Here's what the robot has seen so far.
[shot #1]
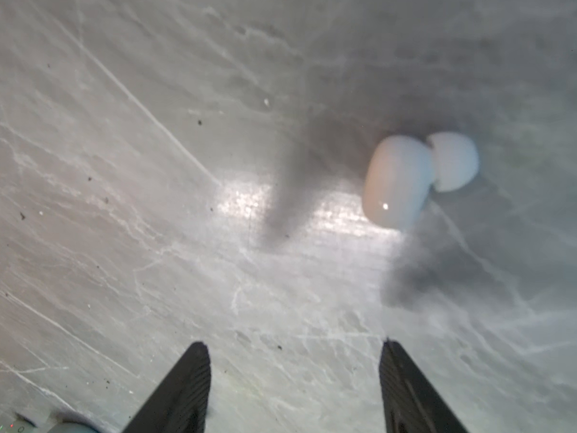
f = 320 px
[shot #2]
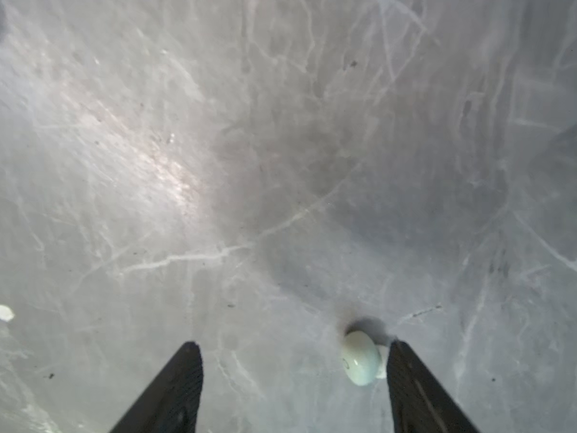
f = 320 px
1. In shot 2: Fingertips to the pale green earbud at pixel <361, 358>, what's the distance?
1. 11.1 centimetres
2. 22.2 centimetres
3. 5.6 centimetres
3.
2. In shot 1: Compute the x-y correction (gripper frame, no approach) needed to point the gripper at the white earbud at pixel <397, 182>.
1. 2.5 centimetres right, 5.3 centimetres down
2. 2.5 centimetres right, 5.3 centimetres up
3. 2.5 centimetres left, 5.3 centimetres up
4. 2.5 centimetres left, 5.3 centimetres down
2.
